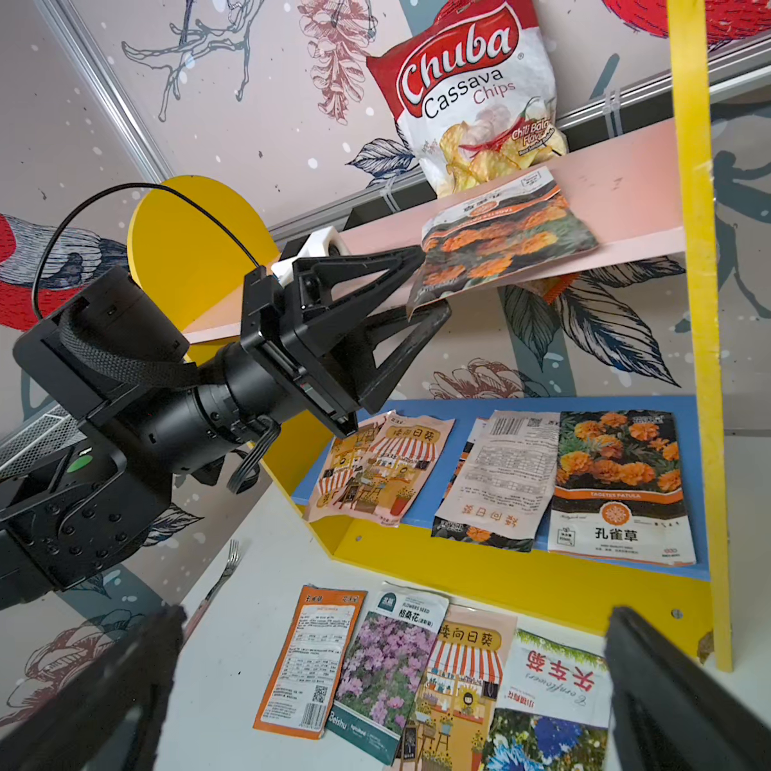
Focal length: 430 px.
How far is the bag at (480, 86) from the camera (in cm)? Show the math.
True size ≈ 16.4 cm
Endpoints: (395, 118), (549, 62)
Size in the image = √((549 - 395)² + (118 - 62)²) = 164 px
Distance from the camera = focal length × true size / size in the image = 430 × 16.4 / 164 = 43.0 cm
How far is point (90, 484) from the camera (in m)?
0.243
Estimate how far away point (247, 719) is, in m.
0.551
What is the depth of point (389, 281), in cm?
23.5
